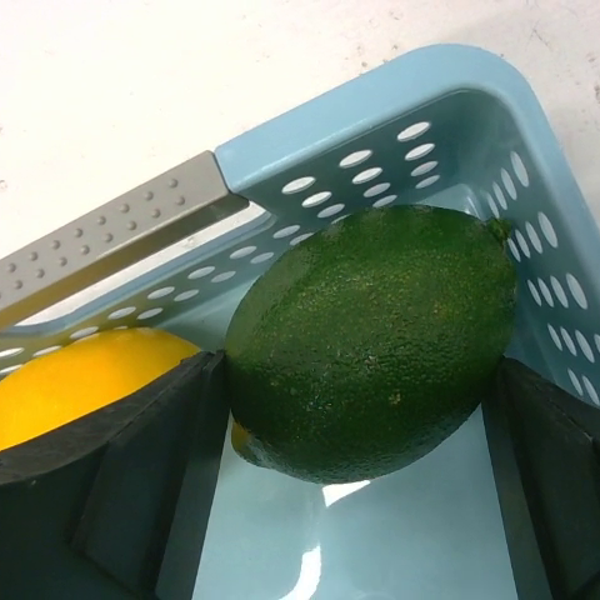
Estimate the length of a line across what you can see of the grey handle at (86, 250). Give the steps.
Real size ≈ 1.5 cm
Edge pixels: (72, 221), (101, 279)
Size in pixels = √((101 - 72)² + (279 - 221)²) = 65 px
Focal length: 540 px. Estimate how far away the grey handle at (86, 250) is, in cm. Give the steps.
Depth = focal length · real size / size in pixels = 540 · 1.5 / 65 = 12.5 cm
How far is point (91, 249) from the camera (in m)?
0.122
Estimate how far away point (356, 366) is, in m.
0.119
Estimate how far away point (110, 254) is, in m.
0.122
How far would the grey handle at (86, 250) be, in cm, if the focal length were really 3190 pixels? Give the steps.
Depth = focal length · real size / size in pixels = 3190 · 1.5 / 65 = 73.6 cm
